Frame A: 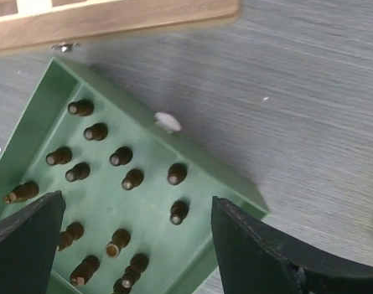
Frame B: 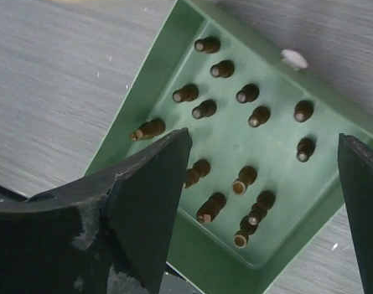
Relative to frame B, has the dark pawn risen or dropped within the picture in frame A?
dropped
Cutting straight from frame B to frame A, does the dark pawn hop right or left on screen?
left
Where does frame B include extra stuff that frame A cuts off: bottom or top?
bottom
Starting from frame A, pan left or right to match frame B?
left
